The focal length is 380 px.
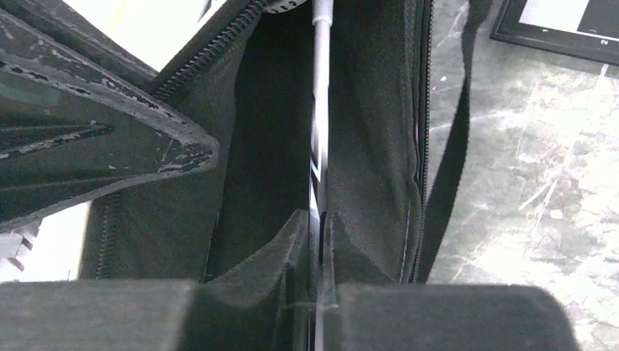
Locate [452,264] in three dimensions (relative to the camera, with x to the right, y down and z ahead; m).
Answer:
(0.106, 0.065, 0.271)

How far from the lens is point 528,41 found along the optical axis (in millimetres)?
245

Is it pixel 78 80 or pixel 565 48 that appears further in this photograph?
pixel 565 48

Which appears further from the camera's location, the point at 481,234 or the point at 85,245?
the point at 481,234

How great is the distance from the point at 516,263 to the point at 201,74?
24.4cm

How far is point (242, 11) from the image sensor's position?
0.331ft

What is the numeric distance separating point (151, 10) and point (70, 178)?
1.056ft

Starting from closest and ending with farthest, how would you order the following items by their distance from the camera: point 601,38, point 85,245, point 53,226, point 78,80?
1. point 78,80
2. point 85,245
3. point 601,38
4. point 53,226

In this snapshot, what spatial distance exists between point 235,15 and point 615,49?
0.817ft

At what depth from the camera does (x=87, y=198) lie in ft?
0.356

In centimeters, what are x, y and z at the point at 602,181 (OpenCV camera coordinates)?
(19.5, 0.4, 23.5)

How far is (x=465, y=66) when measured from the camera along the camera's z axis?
282 mm

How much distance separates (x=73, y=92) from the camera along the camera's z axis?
84mm

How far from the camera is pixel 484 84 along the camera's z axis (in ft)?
0.901

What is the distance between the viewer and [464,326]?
0.099 ft

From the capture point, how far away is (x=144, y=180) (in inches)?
4.56

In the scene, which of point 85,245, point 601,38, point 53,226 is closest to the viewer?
point 85,245

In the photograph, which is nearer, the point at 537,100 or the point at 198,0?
the point at 537,100

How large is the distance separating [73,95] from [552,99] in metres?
0.282

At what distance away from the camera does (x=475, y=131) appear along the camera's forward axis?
27.4 cm

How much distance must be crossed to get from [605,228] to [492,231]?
0.226 feet

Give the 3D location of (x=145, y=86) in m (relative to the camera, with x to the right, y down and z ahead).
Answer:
(-0.044, -0.024, 0.103)

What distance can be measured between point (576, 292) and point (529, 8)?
0.639 ft
